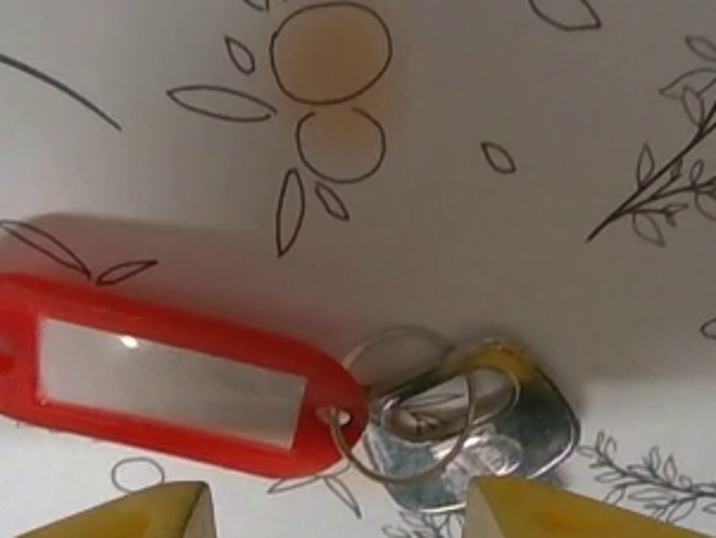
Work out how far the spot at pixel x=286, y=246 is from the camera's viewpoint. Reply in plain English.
Approximately 0.105 metres.
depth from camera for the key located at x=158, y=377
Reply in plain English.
I'd estimate 0.110 metres.
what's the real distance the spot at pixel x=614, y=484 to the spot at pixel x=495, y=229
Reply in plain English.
That's roughly 0.038 metres.
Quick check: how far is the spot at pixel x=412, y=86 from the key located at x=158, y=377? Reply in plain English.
~0.045 metres
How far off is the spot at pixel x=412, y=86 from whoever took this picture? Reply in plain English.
Close to 0.098 metres.
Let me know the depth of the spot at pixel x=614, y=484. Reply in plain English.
Its depth is about 0.120 metres.
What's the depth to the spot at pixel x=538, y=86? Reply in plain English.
Close to 0.099 metres.
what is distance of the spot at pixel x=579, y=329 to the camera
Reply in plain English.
About 0.111 metres from the camera.
